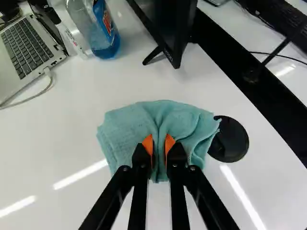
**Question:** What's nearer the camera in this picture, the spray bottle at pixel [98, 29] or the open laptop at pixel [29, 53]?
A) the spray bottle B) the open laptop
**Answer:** A

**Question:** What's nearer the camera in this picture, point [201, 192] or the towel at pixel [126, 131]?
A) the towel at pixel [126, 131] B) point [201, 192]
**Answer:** B

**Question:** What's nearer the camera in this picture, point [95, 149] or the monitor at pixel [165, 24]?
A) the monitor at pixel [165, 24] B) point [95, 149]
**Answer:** A

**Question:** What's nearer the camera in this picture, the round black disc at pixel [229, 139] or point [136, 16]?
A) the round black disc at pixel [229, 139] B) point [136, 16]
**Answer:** A

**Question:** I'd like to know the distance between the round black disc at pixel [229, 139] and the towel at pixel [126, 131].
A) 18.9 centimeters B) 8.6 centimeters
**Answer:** A

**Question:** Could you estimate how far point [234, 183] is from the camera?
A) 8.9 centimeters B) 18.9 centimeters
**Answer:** B

